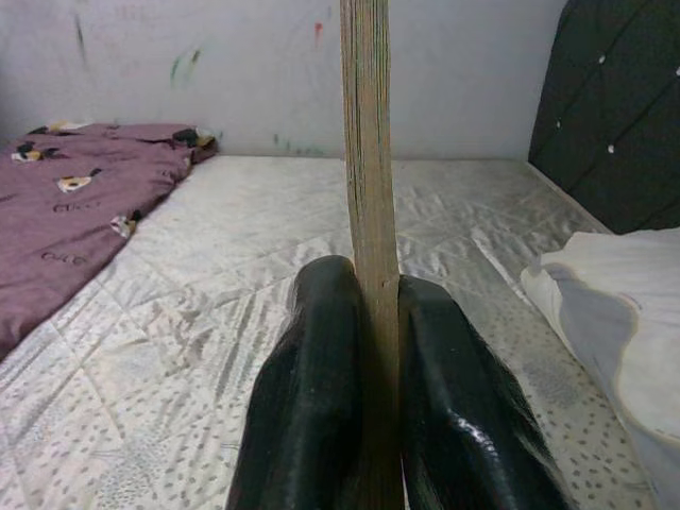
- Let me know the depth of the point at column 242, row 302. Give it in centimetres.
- Maybe 75.8 centimetres.
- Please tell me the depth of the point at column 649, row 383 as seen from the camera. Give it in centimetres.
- Roughly 47.5 centimetres from the viewpoint.
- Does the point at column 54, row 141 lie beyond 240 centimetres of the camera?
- nope
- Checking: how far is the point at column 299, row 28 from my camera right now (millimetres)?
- About 1307 millimetres from the camera.
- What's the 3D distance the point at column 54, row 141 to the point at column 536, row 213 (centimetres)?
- approx 143.0 centimetres
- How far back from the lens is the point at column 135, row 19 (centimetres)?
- 131.2 centimetres.
